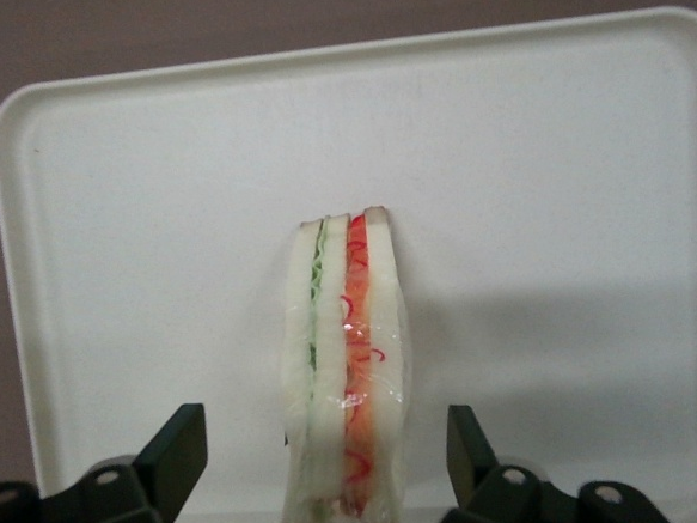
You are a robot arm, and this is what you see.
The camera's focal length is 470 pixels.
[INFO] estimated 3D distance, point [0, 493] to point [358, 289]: 4.8 inches
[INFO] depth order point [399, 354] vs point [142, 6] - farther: point [142, 6]
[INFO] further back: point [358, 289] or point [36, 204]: point [36, 204]
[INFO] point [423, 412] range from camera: 9.6 inches
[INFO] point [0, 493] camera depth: 4.0 inches
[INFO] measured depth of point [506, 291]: 9.2 inches
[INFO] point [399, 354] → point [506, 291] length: 3.6 inches
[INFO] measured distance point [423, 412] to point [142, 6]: 10.3 inches
